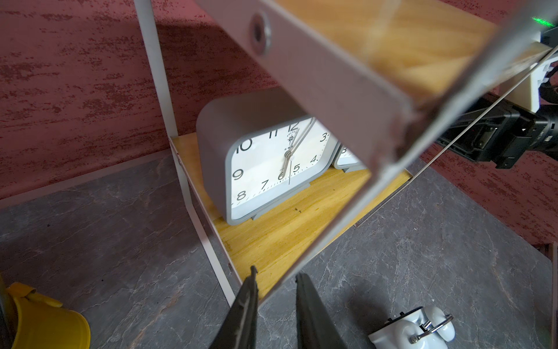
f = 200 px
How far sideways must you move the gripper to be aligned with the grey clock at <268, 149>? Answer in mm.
7 to the left
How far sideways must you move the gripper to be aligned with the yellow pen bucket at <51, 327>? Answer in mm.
213 to the left
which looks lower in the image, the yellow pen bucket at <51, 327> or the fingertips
the yellow pen bucket at <51, 327>
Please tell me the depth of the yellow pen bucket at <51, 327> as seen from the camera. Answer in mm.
184
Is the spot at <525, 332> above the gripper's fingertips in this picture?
no
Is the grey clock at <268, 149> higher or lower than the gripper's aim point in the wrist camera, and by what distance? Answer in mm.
33 up
